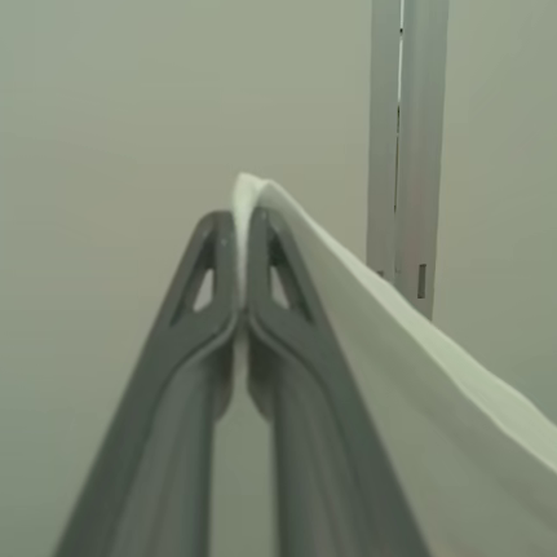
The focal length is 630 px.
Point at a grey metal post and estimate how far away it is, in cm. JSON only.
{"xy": [418, 10], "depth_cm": 54.9}
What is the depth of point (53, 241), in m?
0.511
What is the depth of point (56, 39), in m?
0.484
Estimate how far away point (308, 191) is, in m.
0.564
